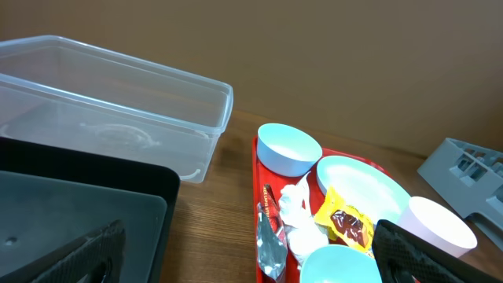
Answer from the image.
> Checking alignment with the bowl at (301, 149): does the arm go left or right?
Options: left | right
right
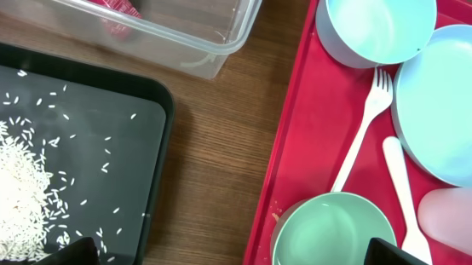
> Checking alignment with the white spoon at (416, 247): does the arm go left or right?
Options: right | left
right
